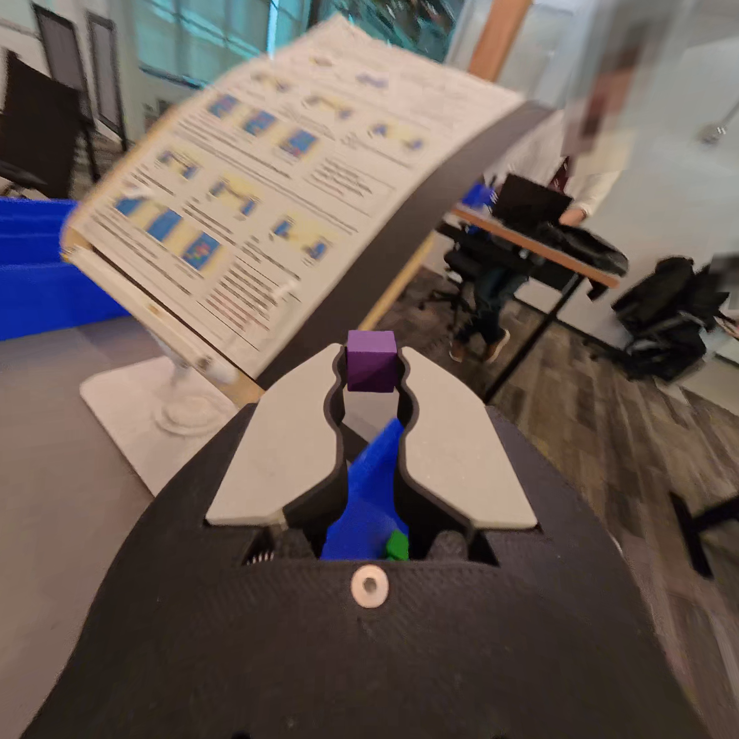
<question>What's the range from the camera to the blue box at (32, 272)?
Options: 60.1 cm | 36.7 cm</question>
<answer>36.7 cm</answer>
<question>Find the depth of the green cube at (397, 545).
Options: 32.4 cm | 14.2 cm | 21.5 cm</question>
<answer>32.4 cm</answer>
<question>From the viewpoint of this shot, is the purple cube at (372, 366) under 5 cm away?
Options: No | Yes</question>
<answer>No</answer>
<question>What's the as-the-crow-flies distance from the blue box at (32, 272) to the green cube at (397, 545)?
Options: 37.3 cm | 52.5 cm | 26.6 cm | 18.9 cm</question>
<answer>52.5 cm</answer>
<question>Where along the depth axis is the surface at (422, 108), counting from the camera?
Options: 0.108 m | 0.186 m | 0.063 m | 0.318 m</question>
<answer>0.318 m</answer>
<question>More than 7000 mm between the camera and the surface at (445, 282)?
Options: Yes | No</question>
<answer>No</answer>
